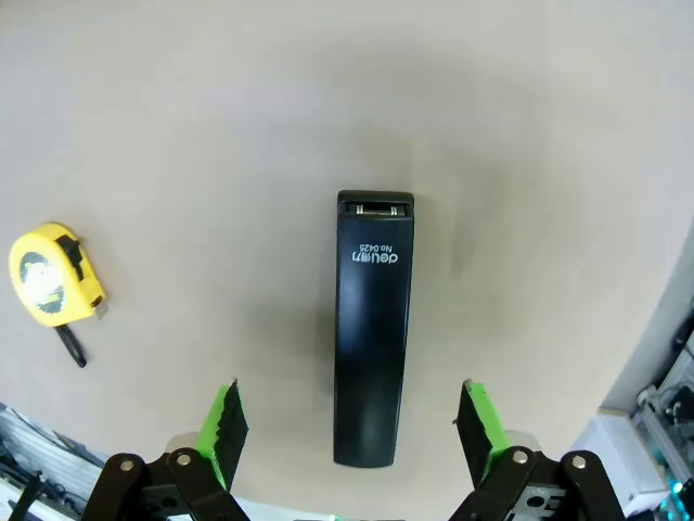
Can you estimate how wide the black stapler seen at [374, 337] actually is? 2.7 cm
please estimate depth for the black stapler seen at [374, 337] 14.6 cm
